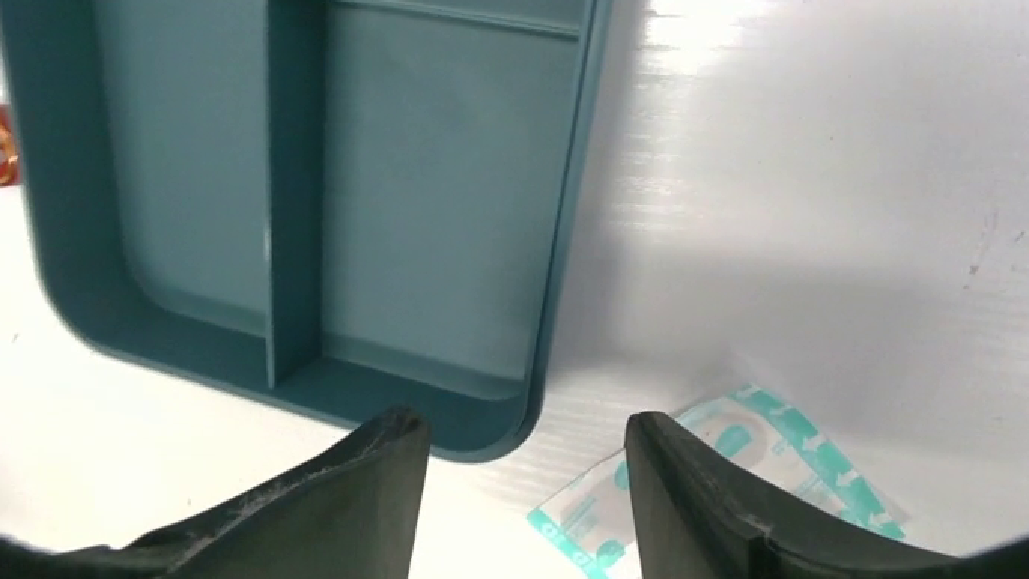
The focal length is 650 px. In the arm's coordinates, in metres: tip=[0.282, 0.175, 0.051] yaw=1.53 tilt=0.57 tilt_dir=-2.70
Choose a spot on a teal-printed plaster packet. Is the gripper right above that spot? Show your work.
Teal-printed plaster packet: pixel (754, 429)
Going straight down, the gripper lands at: (545, 382)
Offset right in the image ≈ 0.054 m
Offset up in the image ≈ -0.017 m
Image right, in the arm's axes = (cos(yaw), sin(yaw)) = (cos(1.53), sin(1.53)) = (0.041, 0.999)
Image up, in the arm's axes = (-sin(yaw), cos(yaw)) = (-0.999, 0.041)
Move = offset right × image right + offset up × image up = 0.054 × (0.041, 0.999) + (-0.017) × (-0.999, 0.041) = (0.019, 0.053) m
Target = tip + move = (0.282, 0.175) + (0.019, 0.053) = (0.301, 0.228) m
Distance to move = √(0.019² + 0.053²) = 0.056 m
Lined up (within 0.02 m)? 0.056 ≥ 0.02, so no
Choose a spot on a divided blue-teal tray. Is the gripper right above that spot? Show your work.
Divided blue-teal tray: pixel (303, 140)
Going straight down, the gripper lands at: (545, 382)
Offset right in the image ≈ -0.069 m
Offset up in the image ≈ 0.056 m
Image right, in the arm's axes = (cos(yaw), sin(yaw)) = (cos(1.53), sin(1.53)) = (0.041, 0.999)
Image up, in the arm's axes = (-sin(yaw), cos(yaw)) = (-0.999, 0.041)
Move = offset right × image right + offset up × image up = -0.069 × (0.041, 0.999) + 0.056 × (-0.999, 0.041) = (-0.059, -0.067) m
Target = tip + move = (0.282, 0.175) + (-0.059, -0.067) = (0.223, 0.108) m
Distance to move = √((-0.059)² + (-0.067)²) = 0.089 m
Lined up (within 0.02 m)? 0.089 ≥ 0.02, so no
